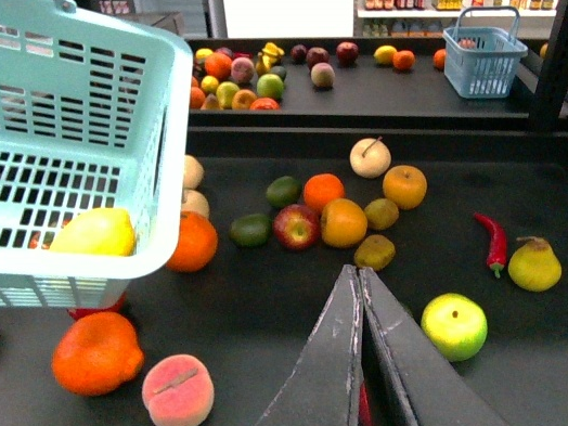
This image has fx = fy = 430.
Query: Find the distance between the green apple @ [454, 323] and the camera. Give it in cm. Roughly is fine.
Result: Roughly 55 cm from the viewpoint.
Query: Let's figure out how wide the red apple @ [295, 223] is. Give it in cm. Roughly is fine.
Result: 8 cm wide.
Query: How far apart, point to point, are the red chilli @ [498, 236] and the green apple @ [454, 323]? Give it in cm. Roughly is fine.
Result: roughly 25 cm
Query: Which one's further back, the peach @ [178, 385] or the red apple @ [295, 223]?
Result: Farther: the red apple
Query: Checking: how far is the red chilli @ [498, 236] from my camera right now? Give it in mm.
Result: It's about 748 mm away.
